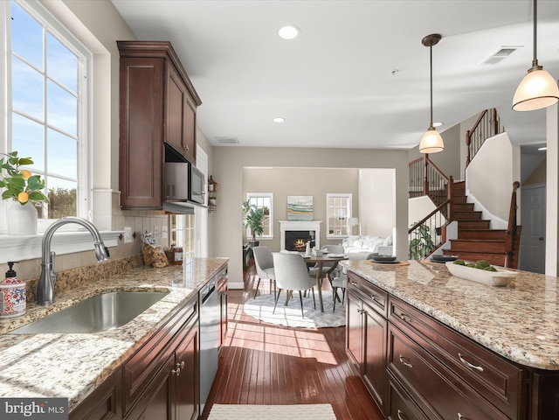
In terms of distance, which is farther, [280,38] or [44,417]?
[280,38]

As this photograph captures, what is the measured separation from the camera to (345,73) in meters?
3.11

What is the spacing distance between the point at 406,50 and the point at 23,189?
281cm

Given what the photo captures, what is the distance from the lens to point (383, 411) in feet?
6.33

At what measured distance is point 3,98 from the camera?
134cm

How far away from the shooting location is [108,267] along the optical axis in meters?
2.03

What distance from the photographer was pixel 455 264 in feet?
6.75

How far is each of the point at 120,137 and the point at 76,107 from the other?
327mm

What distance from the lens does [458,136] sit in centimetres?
944

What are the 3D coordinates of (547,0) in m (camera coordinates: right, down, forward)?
(1.72, -1.34, 2.05)

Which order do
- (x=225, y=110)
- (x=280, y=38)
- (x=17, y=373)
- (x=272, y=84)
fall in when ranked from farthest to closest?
1. (x=225, y=110)
2. (x=272, y=84)
3. (x=280, y=38)
4. (x=17, y=373)

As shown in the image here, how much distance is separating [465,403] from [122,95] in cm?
255

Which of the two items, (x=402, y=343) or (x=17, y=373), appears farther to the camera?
(x=402, y=343)

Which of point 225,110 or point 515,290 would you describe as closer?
point 515,290

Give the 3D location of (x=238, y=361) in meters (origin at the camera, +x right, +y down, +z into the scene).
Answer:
(-0.37, 1.36, 2.87)

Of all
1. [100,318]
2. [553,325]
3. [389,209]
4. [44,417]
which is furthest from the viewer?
[389,209]

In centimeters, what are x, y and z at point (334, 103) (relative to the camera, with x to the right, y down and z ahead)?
(68, -130, 390)

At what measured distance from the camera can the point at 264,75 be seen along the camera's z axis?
10.3 ft

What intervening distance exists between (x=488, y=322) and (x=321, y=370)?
189 cm

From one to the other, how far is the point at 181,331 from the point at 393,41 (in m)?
2.58

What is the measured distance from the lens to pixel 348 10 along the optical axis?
7.11 feet

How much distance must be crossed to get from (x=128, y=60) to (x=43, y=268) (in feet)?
5.14

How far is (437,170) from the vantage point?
293 inches
